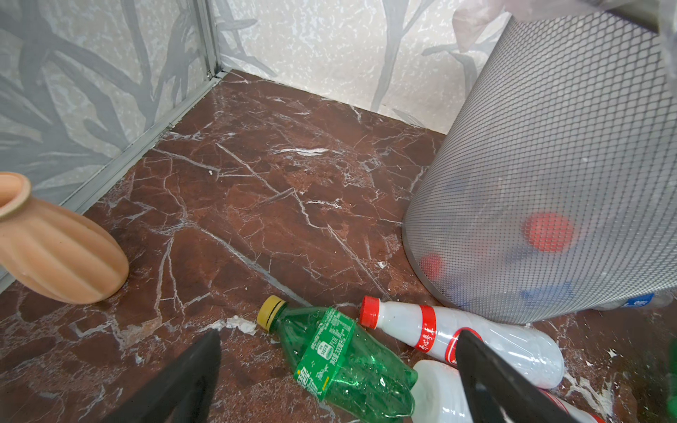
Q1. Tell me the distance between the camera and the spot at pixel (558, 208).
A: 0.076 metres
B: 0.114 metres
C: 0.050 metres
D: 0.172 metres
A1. D

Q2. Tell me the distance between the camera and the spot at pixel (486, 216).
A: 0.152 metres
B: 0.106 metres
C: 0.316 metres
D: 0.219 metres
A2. D

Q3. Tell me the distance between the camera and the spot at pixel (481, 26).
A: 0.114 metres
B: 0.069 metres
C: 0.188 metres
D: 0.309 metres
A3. C

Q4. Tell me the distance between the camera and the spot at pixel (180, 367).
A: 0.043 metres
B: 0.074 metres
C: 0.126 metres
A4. B

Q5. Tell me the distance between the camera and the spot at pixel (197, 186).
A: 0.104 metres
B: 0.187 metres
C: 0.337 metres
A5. C

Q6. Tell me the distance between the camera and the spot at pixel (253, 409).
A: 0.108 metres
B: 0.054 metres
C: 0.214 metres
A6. C

